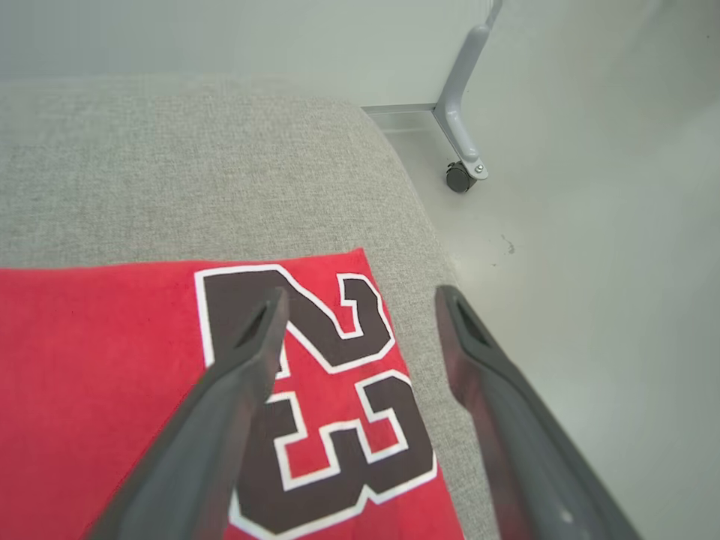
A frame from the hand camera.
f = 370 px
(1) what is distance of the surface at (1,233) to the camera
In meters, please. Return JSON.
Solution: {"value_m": 0.166}
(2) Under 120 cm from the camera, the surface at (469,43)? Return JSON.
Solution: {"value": true}
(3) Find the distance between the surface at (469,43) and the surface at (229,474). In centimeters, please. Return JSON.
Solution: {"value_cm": 80.6}
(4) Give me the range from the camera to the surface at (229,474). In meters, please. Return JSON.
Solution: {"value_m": 0.068}
